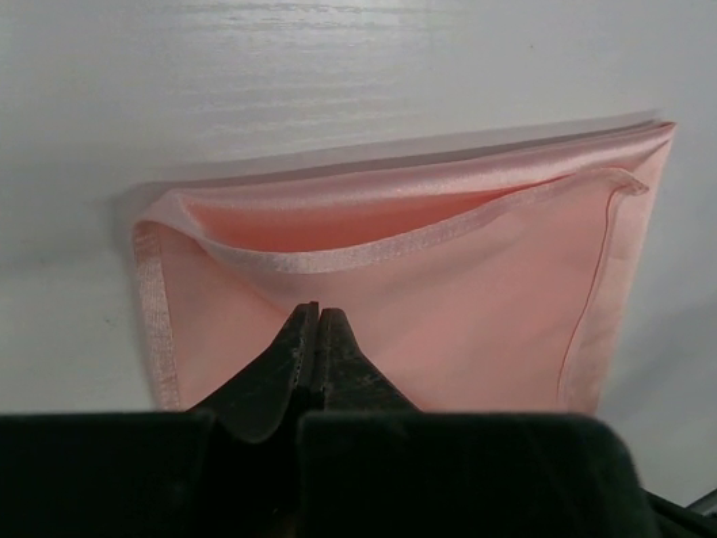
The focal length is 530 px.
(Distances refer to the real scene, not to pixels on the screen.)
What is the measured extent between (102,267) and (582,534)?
16.1cm

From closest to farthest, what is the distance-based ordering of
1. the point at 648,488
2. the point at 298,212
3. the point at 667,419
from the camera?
the point at 298,212
the point at 667,419
the point at 648,488

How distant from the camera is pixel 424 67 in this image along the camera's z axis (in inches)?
7.39

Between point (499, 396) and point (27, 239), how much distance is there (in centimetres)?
24.0

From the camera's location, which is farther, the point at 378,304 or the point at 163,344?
the point at 378,304

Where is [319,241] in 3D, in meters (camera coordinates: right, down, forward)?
(-0.014, -0.010, 0.190)

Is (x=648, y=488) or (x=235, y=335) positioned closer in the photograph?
(x=235, y=335)

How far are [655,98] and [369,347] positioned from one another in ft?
0.60

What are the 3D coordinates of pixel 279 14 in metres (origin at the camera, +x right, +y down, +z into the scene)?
(-0.024, -0.076, 0.156)

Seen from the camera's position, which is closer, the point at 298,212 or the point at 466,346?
the point at 298,212

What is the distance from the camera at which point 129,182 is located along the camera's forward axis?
0.15m

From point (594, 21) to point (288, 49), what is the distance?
0.445ft

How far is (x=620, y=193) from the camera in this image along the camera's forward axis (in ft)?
0.87

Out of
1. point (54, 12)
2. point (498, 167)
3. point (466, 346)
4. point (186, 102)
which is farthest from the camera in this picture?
point (466, 346)

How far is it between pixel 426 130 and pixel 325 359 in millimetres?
124

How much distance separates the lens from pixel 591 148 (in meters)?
0.24

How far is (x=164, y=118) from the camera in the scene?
5.99 inches

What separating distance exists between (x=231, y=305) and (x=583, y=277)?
19.3cm

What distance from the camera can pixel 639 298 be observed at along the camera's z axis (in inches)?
12.75

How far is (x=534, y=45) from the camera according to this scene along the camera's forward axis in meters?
0.21

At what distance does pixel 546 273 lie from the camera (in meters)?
0.27

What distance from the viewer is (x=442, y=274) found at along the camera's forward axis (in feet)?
0.76

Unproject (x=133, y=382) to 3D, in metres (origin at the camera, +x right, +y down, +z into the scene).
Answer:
(-0.079, 0.040, 0.183)
